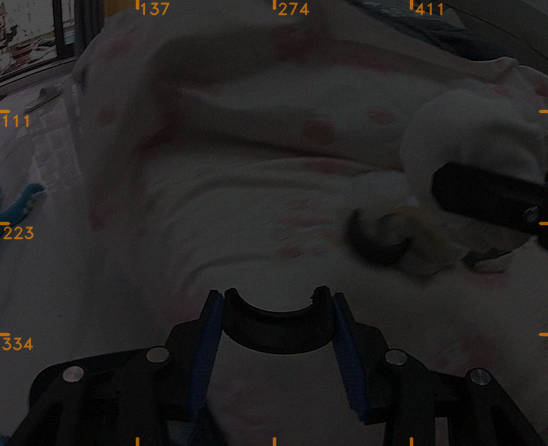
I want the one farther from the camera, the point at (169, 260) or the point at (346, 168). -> point at (346, 168)
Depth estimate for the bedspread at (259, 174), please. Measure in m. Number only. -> 0.239
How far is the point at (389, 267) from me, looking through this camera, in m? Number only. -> 0.197
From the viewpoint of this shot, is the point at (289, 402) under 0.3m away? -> yes
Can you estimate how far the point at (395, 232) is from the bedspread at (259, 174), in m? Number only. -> 0.115
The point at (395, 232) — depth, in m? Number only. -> 0.195
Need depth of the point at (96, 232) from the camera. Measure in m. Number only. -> 0.290
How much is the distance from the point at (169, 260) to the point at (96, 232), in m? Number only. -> 0.136
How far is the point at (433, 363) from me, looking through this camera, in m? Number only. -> 0.148
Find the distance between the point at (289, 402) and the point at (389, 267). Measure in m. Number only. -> 0.113
